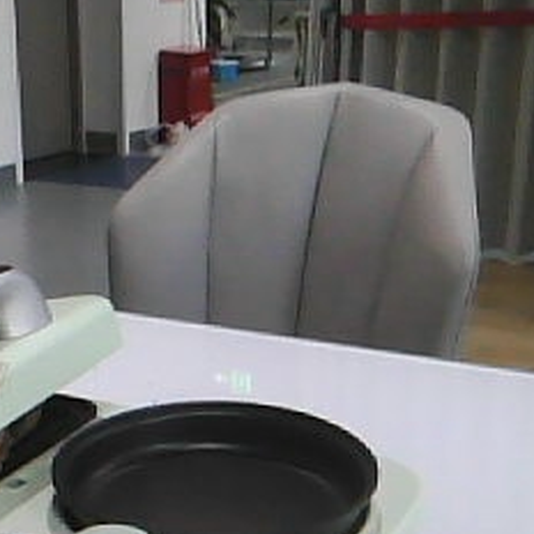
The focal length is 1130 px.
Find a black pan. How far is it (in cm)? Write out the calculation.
Position in the image: (242, 489)
Opposite edges: (56, 489), (374, 489)
Apparent size = 374 - 56 = 318 px
Actual size ≈ 15.4 cm
Distance = focal length × actual size / apparent size = 1130 × 15.4 / 318 = 54.7 cm
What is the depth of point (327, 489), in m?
0.589
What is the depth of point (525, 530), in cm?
66.3
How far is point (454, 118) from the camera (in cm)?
136.9
